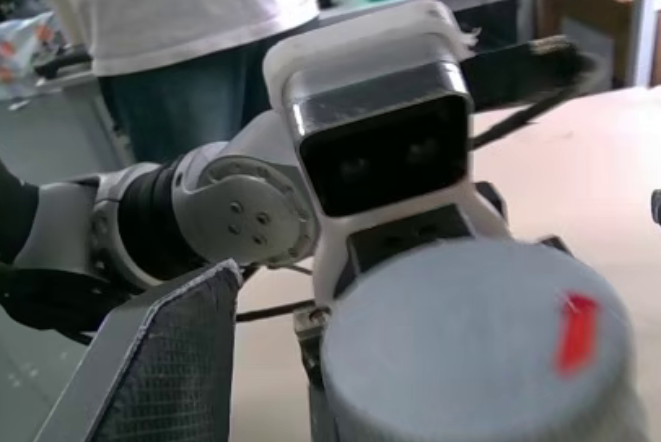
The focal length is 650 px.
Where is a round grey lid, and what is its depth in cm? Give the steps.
Pixel: (474, 356)
Edges: (323, 358), (629, 358)
Span in the image = 629 - 323 = 306 px
True span ≈ 4.5 cm
Depth = focal length * true span / span in the image = 650 * 4.5 / 306 = 9.6 cm
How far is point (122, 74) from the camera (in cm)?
97.9
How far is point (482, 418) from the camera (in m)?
0.079
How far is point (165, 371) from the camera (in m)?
0.076
